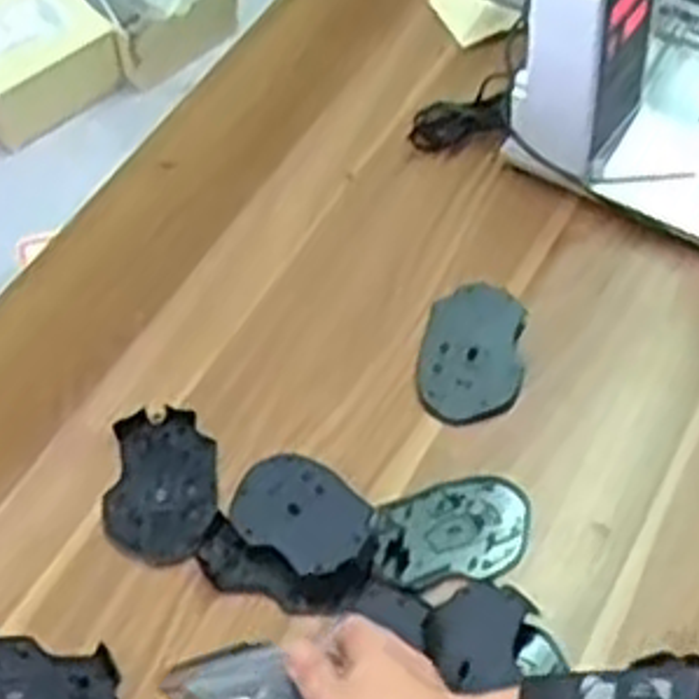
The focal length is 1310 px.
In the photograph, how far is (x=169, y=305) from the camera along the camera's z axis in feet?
3.232

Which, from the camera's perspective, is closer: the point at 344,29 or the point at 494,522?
the point at 494,522

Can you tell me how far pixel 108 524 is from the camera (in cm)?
88.8

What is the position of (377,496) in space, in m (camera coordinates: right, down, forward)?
(0.019, 0.102, 0.905)

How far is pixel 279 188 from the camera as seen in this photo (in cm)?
107.7

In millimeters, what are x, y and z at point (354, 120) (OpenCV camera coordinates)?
(4, -192, 1106)

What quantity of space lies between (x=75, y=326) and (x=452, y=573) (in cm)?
35.7

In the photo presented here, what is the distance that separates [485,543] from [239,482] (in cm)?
17.3

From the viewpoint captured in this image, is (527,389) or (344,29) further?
(344,29)

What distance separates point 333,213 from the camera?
3.452 feet

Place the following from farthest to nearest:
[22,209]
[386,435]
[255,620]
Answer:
[22,209]
[386,435]
[255,620]

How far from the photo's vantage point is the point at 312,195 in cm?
106.5

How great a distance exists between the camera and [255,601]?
33.06 inches

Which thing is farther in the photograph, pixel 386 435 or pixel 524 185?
pixel 524 185

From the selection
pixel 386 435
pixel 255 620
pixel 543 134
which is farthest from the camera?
pixel 543 134

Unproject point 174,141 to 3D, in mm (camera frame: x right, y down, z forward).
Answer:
(-146, -173, 1109)

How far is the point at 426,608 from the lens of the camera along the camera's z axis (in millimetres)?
812

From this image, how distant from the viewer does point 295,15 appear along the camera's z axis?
116.0 cm

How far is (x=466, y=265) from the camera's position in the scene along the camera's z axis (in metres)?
1.002

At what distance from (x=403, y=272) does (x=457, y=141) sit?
0.459 ft

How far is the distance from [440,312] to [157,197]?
26.5 centimetres

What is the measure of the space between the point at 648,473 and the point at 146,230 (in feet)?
1.453

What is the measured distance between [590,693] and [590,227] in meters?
0.612
